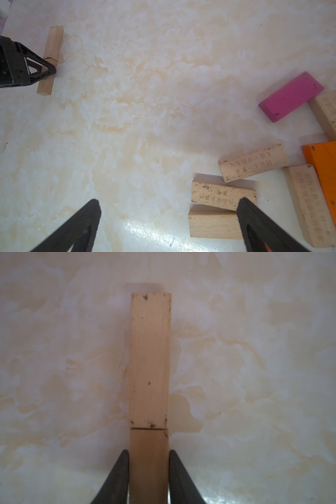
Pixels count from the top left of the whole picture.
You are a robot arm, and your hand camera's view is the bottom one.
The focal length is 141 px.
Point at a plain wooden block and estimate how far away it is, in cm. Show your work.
Location: (149, 470)
Endpoints: (129, 465), (168, 466)
Apparent size = sqrt((168 - 129)^2 + (466 - 465)^2) = 39 px
Physical size ≈ 2.2 cm
Distance = focal length * physical size / apparent size = 141 * 2.2 / 39 = 8.0 cm
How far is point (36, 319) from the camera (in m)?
0.101
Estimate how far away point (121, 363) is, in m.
0.099
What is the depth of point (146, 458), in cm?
7.9
